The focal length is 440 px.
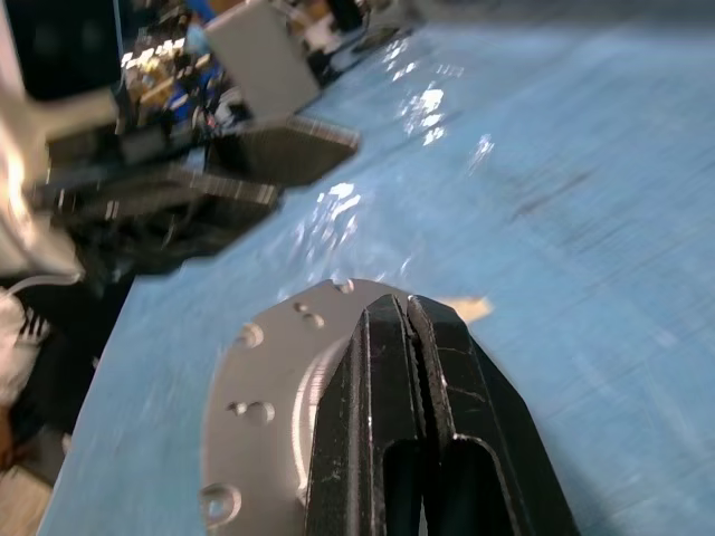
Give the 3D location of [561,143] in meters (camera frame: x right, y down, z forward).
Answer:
(0.143, -0.087, 0.299)

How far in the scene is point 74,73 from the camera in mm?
130

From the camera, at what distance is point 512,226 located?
0.848 ft

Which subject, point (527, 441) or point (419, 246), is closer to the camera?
point (527, 441)

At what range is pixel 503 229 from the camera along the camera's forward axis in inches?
10.22

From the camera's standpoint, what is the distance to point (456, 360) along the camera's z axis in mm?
69

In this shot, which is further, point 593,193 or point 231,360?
point 593,193

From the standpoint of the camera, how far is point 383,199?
35.2cm

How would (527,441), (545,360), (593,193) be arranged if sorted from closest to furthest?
(527,441), (545,360), (593,193)

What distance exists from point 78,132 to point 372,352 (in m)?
0.127

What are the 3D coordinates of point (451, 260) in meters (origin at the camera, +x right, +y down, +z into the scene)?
(0.059, -0.006, 0.258)

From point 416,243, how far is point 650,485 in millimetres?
179

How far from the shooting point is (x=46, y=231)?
0.158 metres

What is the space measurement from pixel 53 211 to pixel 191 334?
21.2 cm

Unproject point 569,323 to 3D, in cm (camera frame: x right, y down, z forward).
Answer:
(9.5, 2.3, 19.2)

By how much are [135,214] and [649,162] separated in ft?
0.865

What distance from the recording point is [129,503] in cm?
23.1

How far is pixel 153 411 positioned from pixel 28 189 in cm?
18.9

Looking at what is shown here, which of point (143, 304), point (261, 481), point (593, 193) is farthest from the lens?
point (143, 304)

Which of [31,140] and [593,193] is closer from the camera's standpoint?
[31,140]

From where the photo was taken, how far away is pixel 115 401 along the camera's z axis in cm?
31.2

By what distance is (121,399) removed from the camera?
0.311m

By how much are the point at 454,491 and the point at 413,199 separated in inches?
11.24
